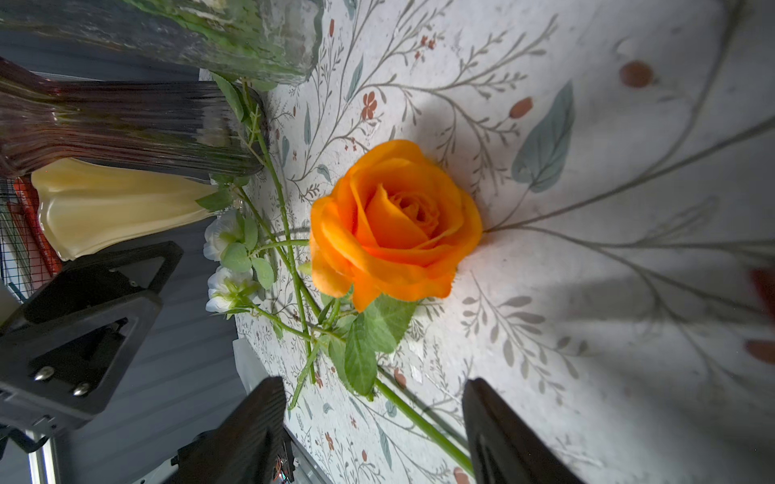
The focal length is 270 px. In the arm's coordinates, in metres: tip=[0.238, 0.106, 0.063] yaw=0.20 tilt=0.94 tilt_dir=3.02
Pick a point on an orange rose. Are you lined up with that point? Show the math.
Orange rose: pixel (396, 222)
Spot straight below the gripper: (475, 334)
Error right in the picture ≈ -0.012 m
Error up in the picture ≈ 0.052 m
Picture right, in the arm's axes = (cos(yaw), sin(yaw)) = (cos(0.20), sin(0.20)) = (0.980, 0.199)
Picture up, in the arm's axes = (-sin(yaw), cos(yaw)) = (-0.199, 0.980)
Move = error right * picture right + error up * picture up = -0.012 * (0.980, 0.199) + 0.052 * (-0.199, 0.980) = (-0.022, 0.049) m
New position = tip + move = (0.238, 0.106) + (-0.022, 0.049) = (0.216, 0.155) m
Length of the move = sqrt((-0.022)^2 + 0.049^2) = 0.054 m
Lined up (within 0.02 m)? 0.054 >= 0.02, so no
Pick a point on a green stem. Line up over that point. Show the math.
Green stem: pixel (415, 417)
Spot straight below the gripper: (475, 334)
Error right in the picture ≈ -0.031 m
Error up in the picture ≈ -0.064 m
Picture right, in the arm's axes = (cos(yaw), sin(yaw)) = (cos(0.20), sin(0.20)) = (0.980, 0.199)
Picture up, in the arm's axes = (-sin(yaw), cos(yaw)) = (-0.199, 0.980)
Move = error right * picture right + error up * picture up = -0.031 * (0.980, 0.199) + (-0.064) * (-0.199, 0.980) = (-0.018, -0.069) m
New position = tip + move = (0.238, 0.106) + (-0.018, -0.069) = (0.220, 0.037) m
Length of the move = sqrt((-0.018)^2 + (-0.069)^2) = 0.071 m
Lined up before moving (within 0.02 m)? 0.071 >= 0.02, so no
